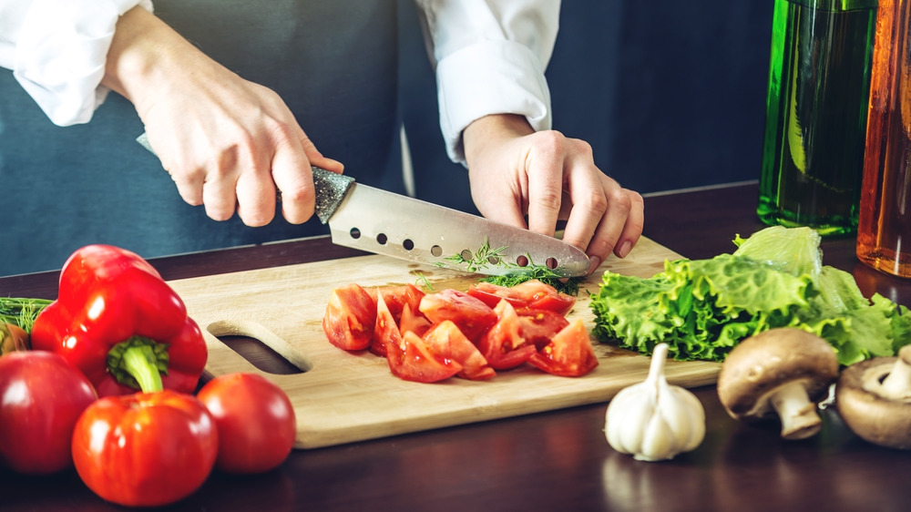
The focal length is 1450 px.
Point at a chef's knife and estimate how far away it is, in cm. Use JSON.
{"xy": [432, 232], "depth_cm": 101.5}
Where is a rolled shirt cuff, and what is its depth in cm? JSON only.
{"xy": [490, 88], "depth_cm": 118.2}
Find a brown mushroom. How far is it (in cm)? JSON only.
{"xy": [779, 379], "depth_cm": 73.4}
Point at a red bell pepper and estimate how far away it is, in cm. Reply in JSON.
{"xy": [120, 325], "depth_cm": 76.4}
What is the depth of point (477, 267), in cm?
101.2
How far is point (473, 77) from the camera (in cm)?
120.2
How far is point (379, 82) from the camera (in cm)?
133.4
